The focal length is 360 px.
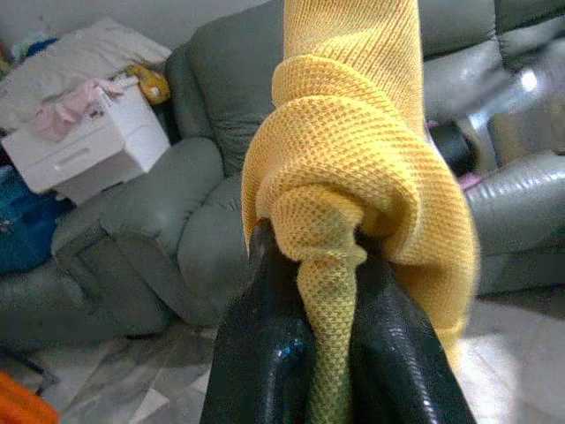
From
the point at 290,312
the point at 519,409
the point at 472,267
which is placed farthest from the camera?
the point at 519,409

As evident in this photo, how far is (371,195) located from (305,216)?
12 millimetres

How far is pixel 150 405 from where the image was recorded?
3.324ft

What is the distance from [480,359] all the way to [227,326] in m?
1.046

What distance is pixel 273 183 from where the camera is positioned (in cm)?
6.6

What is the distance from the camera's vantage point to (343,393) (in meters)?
0.057

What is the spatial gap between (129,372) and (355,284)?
4.200 feet

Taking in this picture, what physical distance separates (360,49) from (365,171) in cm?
4.7

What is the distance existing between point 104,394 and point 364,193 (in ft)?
4.259

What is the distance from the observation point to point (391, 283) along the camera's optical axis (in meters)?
0.066

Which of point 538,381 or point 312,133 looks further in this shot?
point 538,381

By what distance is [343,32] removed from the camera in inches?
3.82

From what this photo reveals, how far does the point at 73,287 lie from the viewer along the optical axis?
3.393 feet

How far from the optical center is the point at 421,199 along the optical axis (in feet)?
0.226

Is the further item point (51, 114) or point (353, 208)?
point (51, 114)

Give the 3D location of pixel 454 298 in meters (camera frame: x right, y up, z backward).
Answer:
(0.039, -0.020, -0.082)

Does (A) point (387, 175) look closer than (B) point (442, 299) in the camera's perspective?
Yes

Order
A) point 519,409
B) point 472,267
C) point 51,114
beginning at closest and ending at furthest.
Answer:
point 472,267
point 519,409
point 51,114

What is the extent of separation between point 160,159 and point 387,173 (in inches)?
48.49

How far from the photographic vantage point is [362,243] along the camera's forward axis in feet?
0.234

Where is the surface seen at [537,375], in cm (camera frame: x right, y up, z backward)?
(60.5, -39.6, -84.7)

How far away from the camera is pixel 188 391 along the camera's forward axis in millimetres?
1011

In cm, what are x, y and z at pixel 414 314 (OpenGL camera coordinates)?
(2.2, -1.8, -6.0)
